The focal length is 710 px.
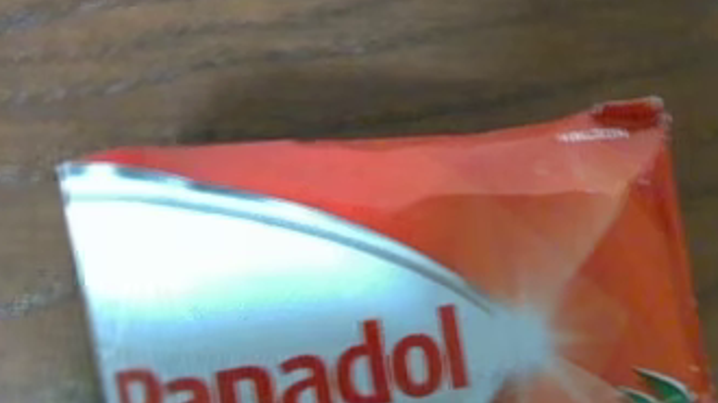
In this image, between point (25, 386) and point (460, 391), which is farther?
point (25, 386)

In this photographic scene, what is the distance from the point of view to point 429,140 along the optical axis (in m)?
0.080

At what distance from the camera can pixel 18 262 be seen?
10.9 cm

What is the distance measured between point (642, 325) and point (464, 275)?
2.1cm

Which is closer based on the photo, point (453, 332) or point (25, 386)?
point (453, 332)

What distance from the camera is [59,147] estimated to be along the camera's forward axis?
0.112m

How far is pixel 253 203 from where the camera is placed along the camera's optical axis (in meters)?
0.074

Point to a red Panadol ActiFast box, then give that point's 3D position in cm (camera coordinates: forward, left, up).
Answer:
(392, 369), at (7.1, -0.4, -1.7)

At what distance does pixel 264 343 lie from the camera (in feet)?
0.232

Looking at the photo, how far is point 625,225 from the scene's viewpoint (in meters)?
0.075

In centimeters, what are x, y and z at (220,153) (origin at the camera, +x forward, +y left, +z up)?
(7.6, 1.4, 0.5)

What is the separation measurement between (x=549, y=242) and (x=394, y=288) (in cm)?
1.7

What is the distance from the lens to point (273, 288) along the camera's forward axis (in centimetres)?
7.2

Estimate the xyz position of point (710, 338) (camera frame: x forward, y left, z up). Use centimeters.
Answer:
(11.3, -6.0, -2.3)

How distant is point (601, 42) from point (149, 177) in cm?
8.2

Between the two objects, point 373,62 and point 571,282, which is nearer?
point 571,282

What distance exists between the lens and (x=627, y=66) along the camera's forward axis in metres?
0.120

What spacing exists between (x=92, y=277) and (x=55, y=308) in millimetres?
42
